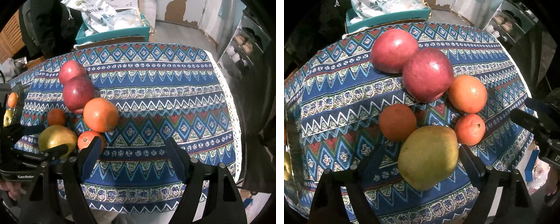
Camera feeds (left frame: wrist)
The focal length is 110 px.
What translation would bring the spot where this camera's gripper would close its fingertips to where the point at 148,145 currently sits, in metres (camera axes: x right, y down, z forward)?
(0.026, 0.027, 0.059)

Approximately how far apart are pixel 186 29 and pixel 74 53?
60.85 inches

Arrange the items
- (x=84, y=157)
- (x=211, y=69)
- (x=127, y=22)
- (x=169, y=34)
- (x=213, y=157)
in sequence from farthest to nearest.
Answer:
(x=169, y=34)
(x=127, y=22)
(x=211, y=69)
(x=213, y=157)
(x=84, y=157)

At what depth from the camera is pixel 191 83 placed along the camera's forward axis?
22.9 cm

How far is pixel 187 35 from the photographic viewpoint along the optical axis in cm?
96.2

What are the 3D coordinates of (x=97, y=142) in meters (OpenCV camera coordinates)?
(-0.038, 0.032, 0.105)

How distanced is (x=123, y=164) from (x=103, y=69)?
22.8cm

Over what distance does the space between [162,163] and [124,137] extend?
0.085 m

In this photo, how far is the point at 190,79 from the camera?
0.234m

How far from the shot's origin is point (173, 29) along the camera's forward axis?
39.54 inches

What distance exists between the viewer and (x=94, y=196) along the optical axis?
5.06 inches

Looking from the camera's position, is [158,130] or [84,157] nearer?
[84,157]

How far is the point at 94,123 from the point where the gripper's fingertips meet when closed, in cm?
7.0

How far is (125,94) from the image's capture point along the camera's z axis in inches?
9.17

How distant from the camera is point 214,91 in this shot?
20.3 cm

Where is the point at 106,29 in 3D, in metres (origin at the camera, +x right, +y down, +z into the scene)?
(-0.133, -0.403, 0.397)

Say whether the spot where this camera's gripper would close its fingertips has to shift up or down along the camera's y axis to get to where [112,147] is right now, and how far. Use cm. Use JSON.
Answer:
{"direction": "down", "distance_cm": 3.1}

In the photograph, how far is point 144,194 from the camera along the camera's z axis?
138 mm

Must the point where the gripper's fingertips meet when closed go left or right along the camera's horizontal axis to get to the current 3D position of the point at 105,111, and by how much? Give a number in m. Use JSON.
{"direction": "left", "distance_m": 0.045}

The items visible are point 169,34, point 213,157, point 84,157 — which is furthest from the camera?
point 169,34

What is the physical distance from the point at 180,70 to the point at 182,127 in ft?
0.492

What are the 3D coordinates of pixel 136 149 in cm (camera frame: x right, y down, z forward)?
(0.5, 7.0, 18.5)

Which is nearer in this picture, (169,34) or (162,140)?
(162,140)

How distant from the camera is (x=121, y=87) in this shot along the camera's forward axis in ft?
0.786

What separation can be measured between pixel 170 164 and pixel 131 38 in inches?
19.81

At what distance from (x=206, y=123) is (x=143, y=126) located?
141mm
